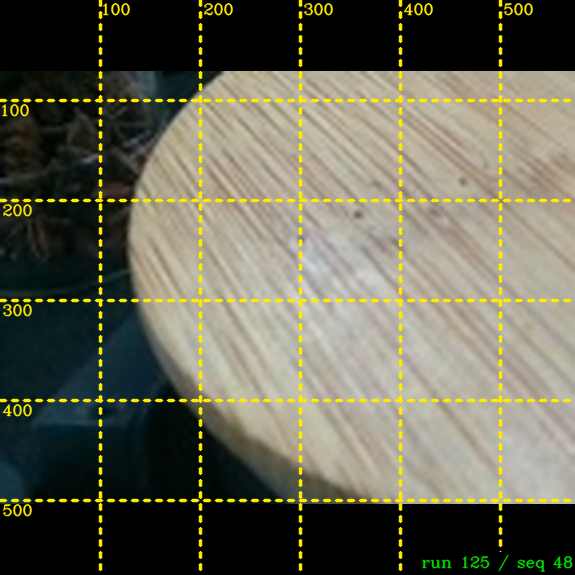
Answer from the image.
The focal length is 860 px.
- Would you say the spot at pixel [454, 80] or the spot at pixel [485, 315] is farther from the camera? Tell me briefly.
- My answer is the spot at pixel [454, 80].
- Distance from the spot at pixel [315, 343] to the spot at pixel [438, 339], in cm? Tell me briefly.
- My estimate is 0.9 centimetres.
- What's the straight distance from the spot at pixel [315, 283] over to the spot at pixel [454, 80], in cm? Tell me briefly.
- Approximately 3.3 centimetres.
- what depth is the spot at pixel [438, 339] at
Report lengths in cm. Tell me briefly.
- 6.1 centimetres or so.
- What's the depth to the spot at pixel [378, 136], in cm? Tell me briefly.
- About 8.1 centimetres from the camera.
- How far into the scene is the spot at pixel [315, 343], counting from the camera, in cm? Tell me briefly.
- About 6.3 centimetres.
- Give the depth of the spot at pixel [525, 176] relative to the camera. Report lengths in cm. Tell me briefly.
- I'd say 7.4 centimetres.
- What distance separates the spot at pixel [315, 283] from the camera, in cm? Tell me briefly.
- Roughly 6.7 centimetres.
